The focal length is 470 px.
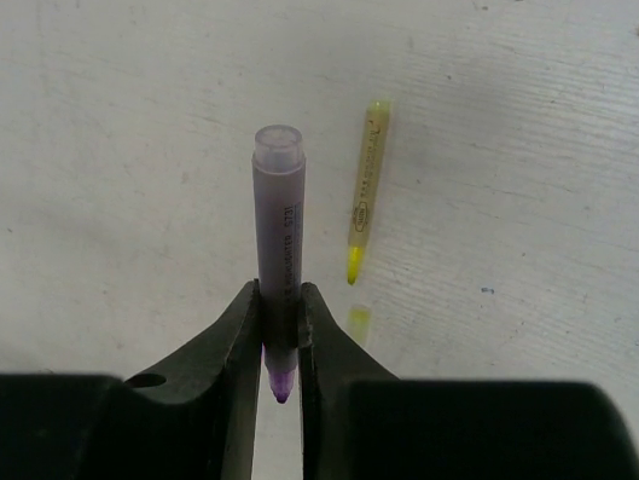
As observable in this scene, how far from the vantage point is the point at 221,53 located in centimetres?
27.3

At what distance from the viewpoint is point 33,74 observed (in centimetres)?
31.6

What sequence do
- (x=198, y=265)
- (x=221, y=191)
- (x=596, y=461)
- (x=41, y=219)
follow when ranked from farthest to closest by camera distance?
(x=41, y=219) → (x=198, y=265) → (x=221, y=191) → (x=596, y=461)

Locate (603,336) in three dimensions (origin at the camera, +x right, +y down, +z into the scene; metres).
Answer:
(0.151, 0.051, 0.254)

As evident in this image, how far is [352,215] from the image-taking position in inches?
10.68

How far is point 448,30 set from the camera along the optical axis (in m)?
0.24

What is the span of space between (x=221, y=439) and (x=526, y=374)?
0.25 meters

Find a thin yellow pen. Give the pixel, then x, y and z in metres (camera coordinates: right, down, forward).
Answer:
(365, 186), at (0.025, -0.029, 0.260)

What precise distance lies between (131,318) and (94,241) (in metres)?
0.06

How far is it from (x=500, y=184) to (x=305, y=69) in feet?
0.40

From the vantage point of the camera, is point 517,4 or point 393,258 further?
point 393,258

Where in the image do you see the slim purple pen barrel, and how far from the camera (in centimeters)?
(279, 204), 10.9 centimeters

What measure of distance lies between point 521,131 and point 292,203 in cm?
17.4

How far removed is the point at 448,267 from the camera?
0.27m

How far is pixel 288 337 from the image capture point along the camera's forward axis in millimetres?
141

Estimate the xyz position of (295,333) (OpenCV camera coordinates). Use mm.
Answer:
(-7, 28, 141)

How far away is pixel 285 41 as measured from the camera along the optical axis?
26.0cm

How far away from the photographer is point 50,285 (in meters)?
0.36

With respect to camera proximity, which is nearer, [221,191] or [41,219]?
[221,191]
